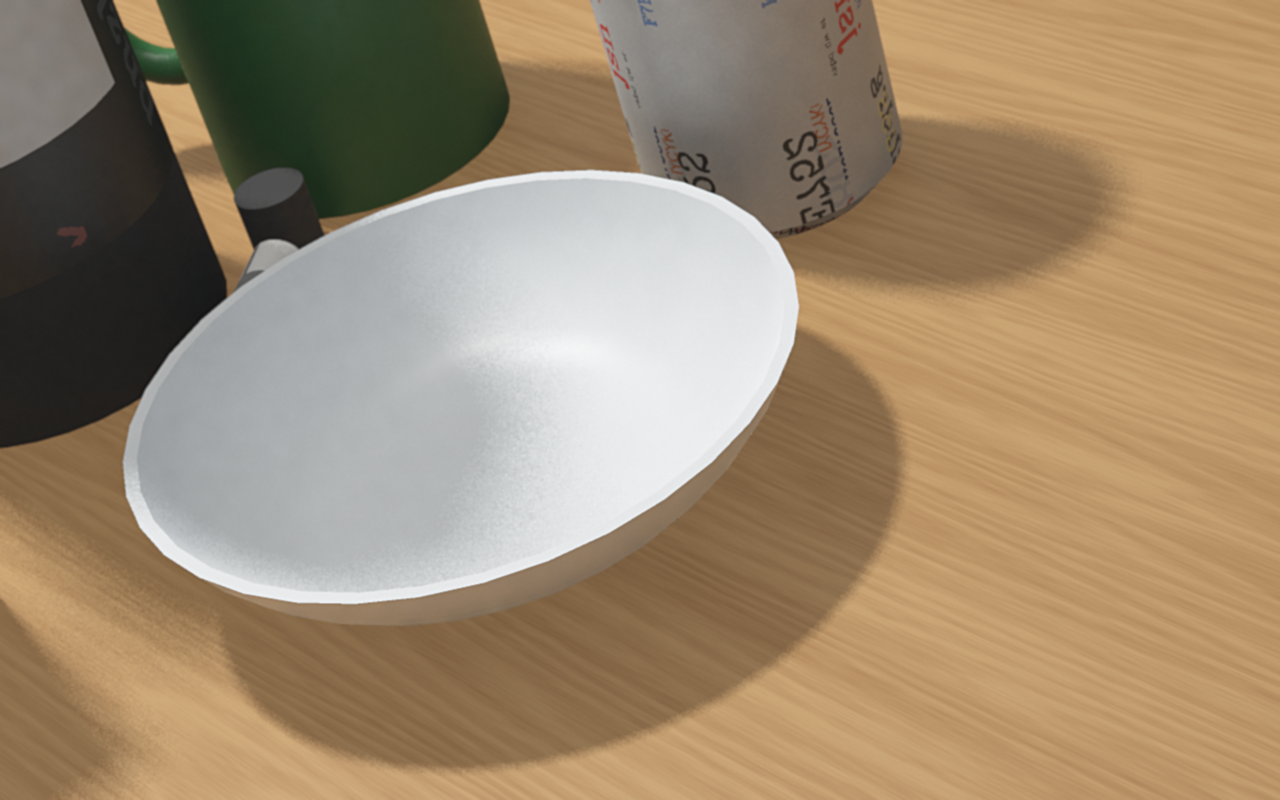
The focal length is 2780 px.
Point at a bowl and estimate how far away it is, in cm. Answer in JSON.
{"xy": [464, 398], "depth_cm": 62.0}
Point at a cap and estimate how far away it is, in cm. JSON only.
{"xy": [278, 208], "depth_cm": 68.2}
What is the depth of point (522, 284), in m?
0.631
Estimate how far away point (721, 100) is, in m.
0.619
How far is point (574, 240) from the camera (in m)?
0.628
